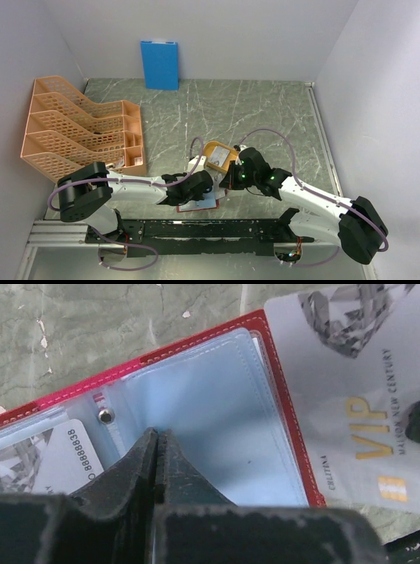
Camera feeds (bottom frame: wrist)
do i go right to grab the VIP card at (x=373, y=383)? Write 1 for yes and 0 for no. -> 1
